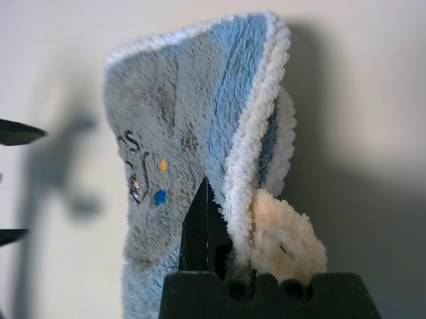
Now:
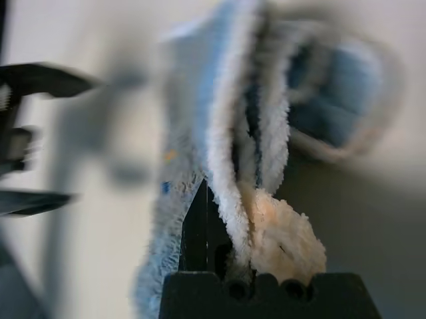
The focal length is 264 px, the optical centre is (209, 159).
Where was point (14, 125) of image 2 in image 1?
out of view
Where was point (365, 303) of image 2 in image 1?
on the gripper
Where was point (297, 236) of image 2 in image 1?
on the gripper
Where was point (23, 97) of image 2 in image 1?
out of view
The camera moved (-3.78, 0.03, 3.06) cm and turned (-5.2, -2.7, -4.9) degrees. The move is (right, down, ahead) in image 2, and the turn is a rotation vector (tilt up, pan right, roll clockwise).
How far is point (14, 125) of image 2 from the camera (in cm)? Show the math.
Same point in image 1: out of view, so can't triangulate
Depth by eye ≈ 19.0 cm
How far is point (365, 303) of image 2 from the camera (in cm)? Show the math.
Same point in image 1: it moves with the camera, so can't triangulate
Depth by eye ≈ 6.0 cm
